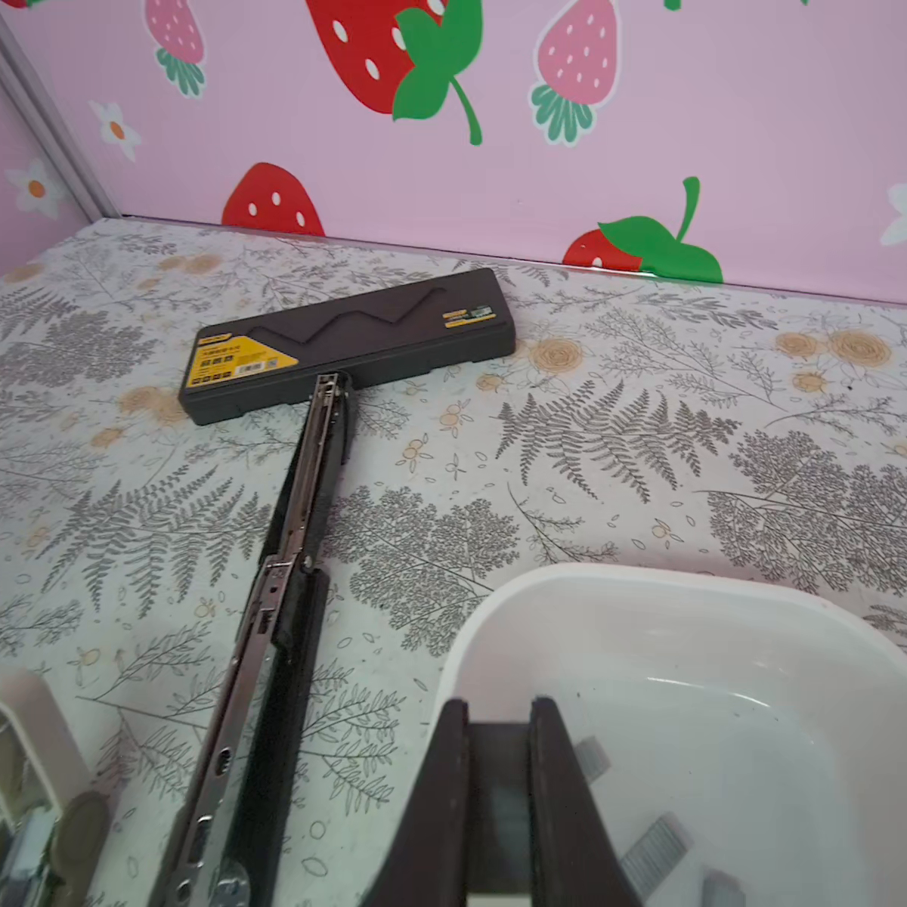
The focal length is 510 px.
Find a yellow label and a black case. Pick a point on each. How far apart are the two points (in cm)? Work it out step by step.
Yellow label: pixel (225, 360), depth ≈ 38.1 cm
Black case: pixel (386, 335), depth ≈ 38.6 cm
Difference across the image ≈ 12.1 cm
Depth difference = 38.6 - 38.1 = 0.5 cm
Total distance = √(difference across the image² + depth difference²) = √(12.1² + 0.5²) = 12.1 cm
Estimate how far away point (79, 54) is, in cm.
55.6
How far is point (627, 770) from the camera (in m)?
0.208
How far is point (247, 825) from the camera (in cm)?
19.3
